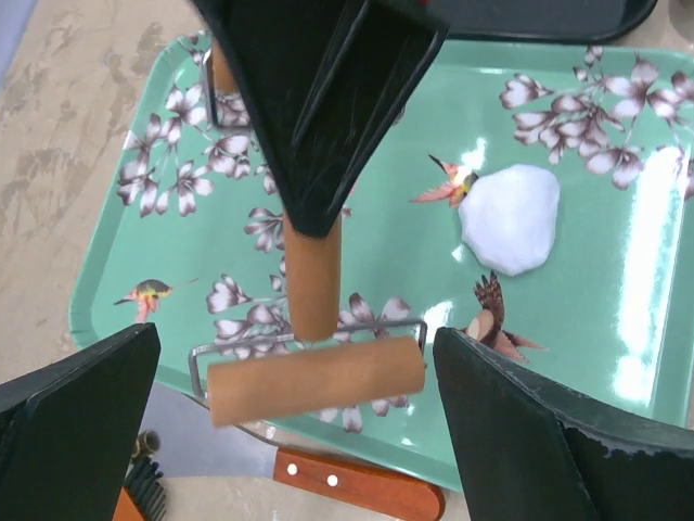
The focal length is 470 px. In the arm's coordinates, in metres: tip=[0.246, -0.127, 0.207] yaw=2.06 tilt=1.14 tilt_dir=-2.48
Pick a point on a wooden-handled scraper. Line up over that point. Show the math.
Wooden-handled scraper: pixel (356, 482)
Where the gripper would land: (352, 357)
Gap right in the picture: about -0.026 m
Gap up in the picture: about -0.072 m
Picture right, in the arm's axes = (cos(yaw), sin(yaw)) = (cos(2.06), sin(2.06)) = (-0.470, 0.883)
Picture up, in the arm's axes = (-sin(yaw), cos(yaw)) = (-0.883, -0.470)
Move = gap right * picture right + gap up * picture up = -0.026 * (-0.470, 0.883) + (-0.072) * (-0.883, -0.470) = (0.076, 0.011) m
New position = tip + move = (0.246, -0.127) + (0.076, 0.011) = (0.322, -0.116) m
Length of the move = sqrt(0.076^2 + 0.011^2) = 0.077 m
Already lined up (within 0.02 m)? 0.077 >= 0.02, so no
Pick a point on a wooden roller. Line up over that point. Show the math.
Wooden roller: pixel (316, 378)
Where the gripper would land: (352, 357)
Gap right in the picture: about -0.015 m
Gap up in the picture: about -0.010 m
Picture right, in the arm's axes = (cos(yaw), sin(yaw)) = (cos(2.06), sin(2.06)) = (-0.470, 0.883)
Picture up, in the arm's axes = (-sin(yaw), cos(yaw)) = (-0.883, -0.470)
Move = gap right * picture right + gap up * picture up = -0.015 * (-0.470, 0.883) + (-0.010) * (-0.883, -0.470) = (0.016, -0.009) m
New position = tip + move = (0.246, -0.127) + (0.016, -0.009) = (0.262, -0.136) m
Length of the move = sqrt(0.016^2 + (-0.009)^2) = 0.018 m
Already lined up (within 0.02 m)? 0.018 < 0.02, so yes
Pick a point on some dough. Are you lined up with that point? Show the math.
Dough: pixel (510, 215)
Where the gripper would land: (352, 357)
Gap right in the picture: about 0.082 m
Gap up in the picture: about 0.095 m
Picture right, in the arm's axes = (cos(yaw), sin(yaw)) = (cos(2.06), sin(2.06)) = (-0.470, 0.883)
Picture up, in the arm's axes = (-sin(yaw), cos(yaw)) = (-0.883, -0.470)
Move = gap right * picture right + gap up * picture up = 0.082 * (-0.470, 0.883) + 0.095 * (-0.883, -0.470) = (-0.122, 0.028) m
New position = tip + move = (0.246, -0.127) + (-0.122, 0.028) = (0.124, -0.099) m
Length of the move = sqrt((-0.122)^2 + 0.028^2) = 0.125 m
Lined up (within 0.02 m)? 0.125 >= 0.02, so no
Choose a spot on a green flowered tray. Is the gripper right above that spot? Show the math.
Green flowered tray: pixel (395, 244)
Where the gripper would land: (352, 357)
Gap right in the picture: about 0.003 m
Gap up in the picture: about 0.089 m
Picture right, in the arm's axes = (cos(yaw), sin(yaw)) = (cos(2.06), sin(2.06)) = (-0.470, 0.883)
Picture up, in the arm's axes = (-sin(yaw), cos(yaw)) = (-0.883, -0.470)
Move = gap right * picture right + gap up * picture up = 0.003 * (-0.470, 0.883) + 0.089 * (-0.883, -0.470) = (-0.080, -0.039) m
New position = tip + move = (0.246, -0.127) + (-0.080, -0.039) = (0.166, -0.166) m
Length of the move = sqrt((-0.080)^2 + (-0.039)^2) = 0.089 m
Lined up (within 0.02 m)? 0.089 >= 0.02, so no
